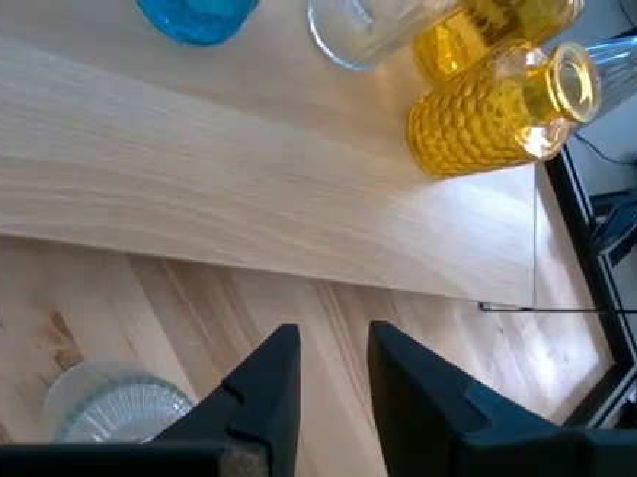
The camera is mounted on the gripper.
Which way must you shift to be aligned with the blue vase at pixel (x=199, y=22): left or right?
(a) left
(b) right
(a) left

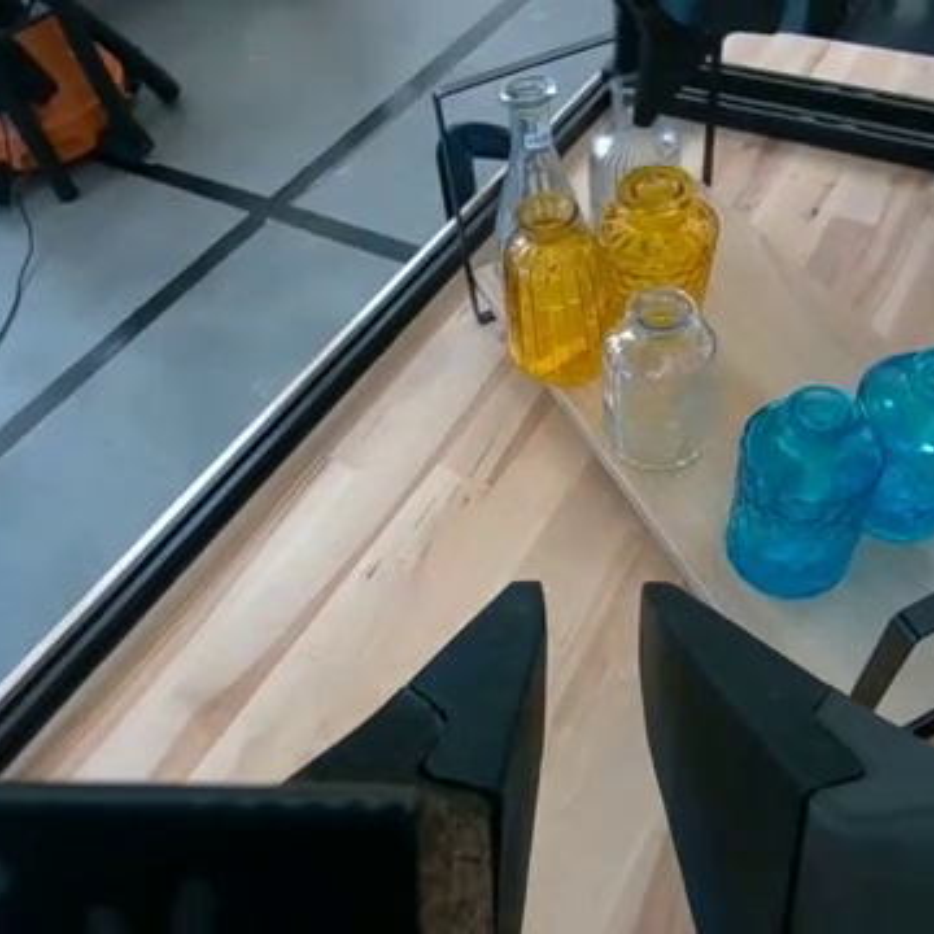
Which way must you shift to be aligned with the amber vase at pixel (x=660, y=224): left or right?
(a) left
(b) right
(b) right

